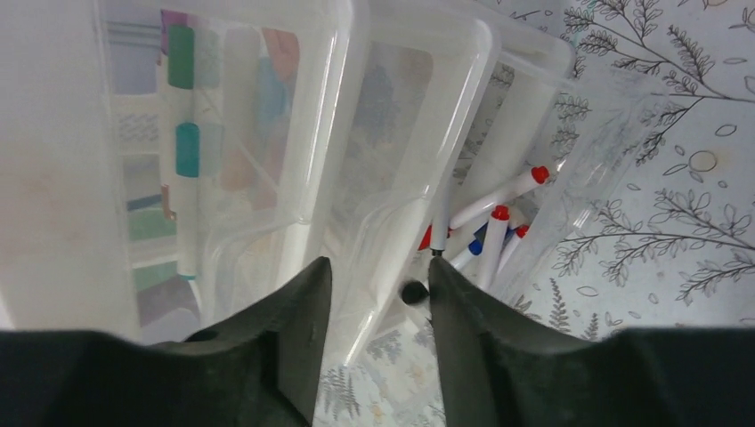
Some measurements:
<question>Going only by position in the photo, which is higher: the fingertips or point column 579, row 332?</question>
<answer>The fingertips are higher in the photo.</answer>
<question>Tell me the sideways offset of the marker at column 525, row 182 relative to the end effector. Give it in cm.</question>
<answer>For the marker at column 525, row 182: 7.8cm right.</answer>
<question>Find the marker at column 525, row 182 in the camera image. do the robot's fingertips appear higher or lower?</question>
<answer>In the camera image, the robot's fingertips appear lower than the marker at column 525, row 182.</answer>
